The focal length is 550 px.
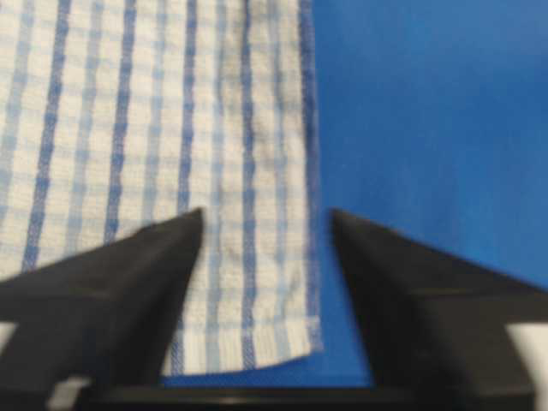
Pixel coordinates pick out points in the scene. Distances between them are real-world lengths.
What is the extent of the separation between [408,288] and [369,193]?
0.512 feet

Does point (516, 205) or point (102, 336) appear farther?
point (516, 205)

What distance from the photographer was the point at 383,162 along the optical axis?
256 mm

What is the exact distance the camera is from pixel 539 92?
0.965 feet

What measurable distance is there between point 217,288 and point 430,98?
5.68 inches

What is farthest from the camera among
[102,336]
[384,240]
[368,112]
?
[368,112]

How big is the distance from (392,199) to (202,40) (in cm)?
11.2

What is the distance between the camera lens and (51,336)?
9.0 centimetres

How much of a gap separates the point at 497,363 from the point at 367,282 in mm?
41

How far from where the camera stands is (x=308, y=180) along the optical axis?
24.3 centimetres

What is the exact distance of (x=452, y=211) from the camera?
259mm

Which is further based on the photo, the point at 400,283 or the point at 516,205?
the point at 516,205

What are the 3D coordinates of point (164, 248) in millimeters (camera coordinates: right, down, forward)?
(-22, 10, 121)

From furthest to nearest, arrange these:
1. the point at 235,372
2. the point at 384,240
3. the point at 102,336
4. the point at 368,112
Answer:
the point at 368,112, the point at 235,372, the point at 384,240, the point at 102,336

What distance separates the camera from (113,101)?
0.743 ft

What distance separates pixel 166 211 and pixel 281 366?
0.078 m

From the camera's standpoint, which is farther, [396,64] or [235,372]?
[396,64]

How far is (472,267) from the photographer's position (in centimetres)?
10.6

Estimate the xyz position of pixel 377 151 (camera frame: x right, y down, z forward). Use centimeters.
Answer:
(5.3, -2.4, 25.6)

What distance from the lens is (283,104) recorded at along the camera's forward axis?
0.816 feet

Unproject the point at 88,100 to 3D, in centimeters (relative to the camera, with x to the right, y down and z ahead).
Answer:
(-7.2, -4.2, 22.4)

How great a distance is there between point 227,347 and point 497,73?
0.202m

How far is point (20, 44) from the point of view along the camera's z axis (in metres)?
0.221
